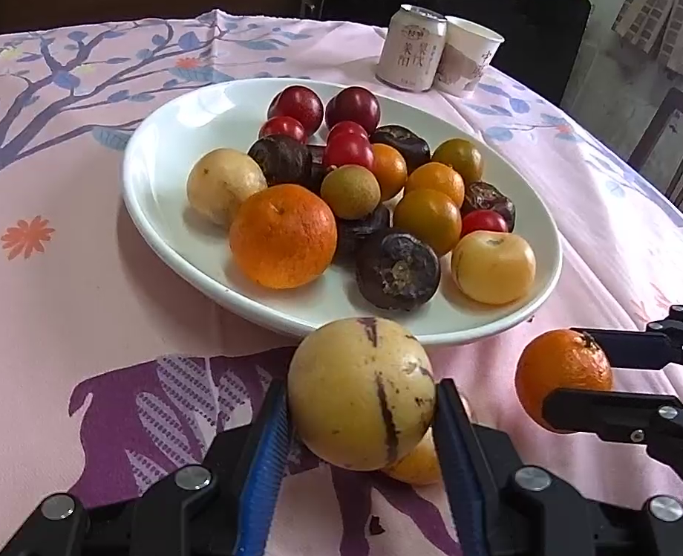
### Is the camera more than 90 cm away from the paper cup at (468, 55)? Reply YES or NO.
NO

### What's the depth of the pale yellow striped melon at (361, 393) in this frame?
10.2 cm

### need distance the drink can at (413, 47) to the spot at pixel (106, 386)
43.3 cm

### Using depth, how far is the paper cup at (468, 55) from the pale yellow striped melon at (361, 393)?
47.1 cm

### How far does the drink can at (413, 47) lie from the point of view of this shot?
43.8 cm

